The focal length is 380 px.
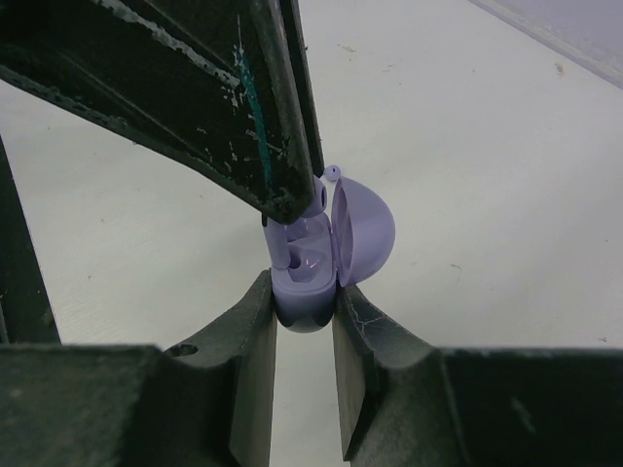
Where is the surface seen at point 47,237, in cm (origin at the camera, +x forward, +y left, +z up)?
(33.4, 23.5, -0.3)

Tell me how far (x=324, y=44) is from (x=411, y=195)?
28.4 cm

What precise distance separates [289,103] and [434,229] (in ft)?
0.991

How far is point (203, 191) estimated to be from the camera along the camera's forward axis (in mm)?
370

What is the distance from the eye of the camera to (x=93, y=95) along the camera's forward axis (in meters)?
0.081

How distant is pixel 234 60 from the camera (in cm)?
7.6

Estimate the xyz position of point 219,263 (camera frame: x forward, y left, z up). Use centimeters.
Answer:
(32.6, 7.9, -2.4)

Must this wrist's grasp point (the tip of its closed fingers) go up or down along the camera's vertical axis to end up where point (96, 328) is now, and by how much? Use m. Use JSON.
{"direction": "down", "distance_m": 0.055}

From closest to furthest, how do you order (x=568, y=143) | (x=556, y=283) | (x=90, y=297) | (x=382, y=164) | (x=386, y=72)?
(x=90, y=297) → (x=556, y=283) → (x=382, y=164) → (x=568, y=143) → (x=386, y=72)

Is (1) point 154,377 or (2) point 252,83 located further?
(2) point 252,83

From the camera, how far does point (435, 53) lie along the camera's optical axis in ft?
1.741

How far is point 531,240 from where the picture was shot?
35.4 centimetres

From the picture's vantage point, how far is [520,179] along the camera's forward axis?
398 millimetres

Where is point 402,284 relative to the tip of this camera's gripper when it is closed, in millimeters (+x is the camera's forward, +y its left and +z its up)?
(172, -79, -25)

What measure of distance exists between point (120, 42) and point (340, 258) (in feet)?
0.256

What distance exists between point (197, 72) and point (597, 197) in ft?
1.463

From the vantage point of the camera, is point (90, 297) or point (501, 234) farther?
point (501, 234)

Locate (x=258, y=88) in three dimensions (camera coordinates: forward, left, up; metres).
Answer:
(0.079, 0.011, 0.030)

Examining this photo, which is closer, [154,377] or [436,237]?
[154,377]

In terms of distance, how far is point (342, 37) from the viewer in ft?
1.776

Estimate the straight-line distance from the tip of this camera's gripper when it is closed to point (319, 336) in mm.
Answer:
157

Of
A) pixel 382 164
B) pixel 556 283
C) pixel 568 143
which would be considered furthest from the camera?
pixel 568 143

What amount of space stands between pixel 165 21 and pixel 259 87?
2.1 centimetres

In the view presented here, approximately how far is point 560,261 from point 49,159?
50.8 centimetres

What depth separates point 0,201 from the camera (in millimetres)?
356

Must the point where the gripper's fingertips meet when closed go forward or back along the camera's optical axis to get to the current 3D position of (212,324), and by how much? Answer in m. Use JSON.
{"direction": "back", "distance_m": 0.057}

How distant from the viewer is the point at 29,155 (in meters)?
0.388
